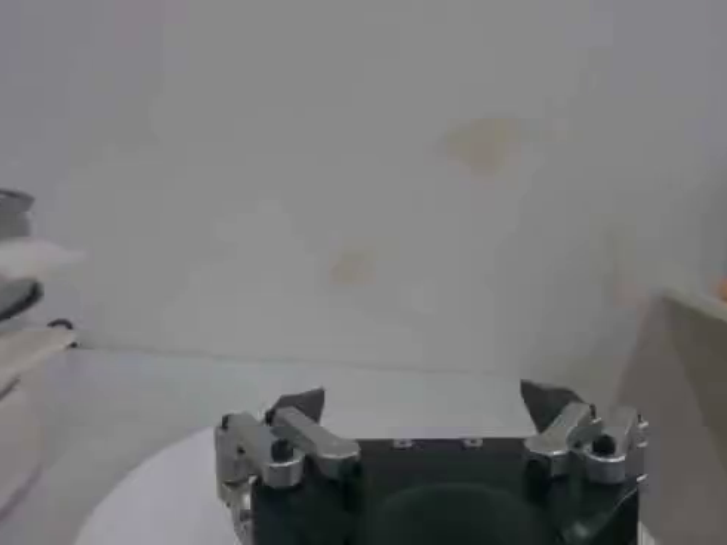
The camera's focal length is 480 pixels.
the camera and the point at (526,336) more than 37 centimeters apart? yes
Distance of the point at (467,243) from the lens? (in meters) 0.642 meters
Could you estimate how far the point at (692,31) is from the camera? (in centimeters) 58.3 centimeters
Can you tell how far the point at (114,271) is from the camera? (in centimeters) 65.7 centimeters
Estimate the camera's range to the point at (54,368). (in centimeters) 60.7 centimeters
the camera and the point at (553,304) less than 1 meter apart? yes
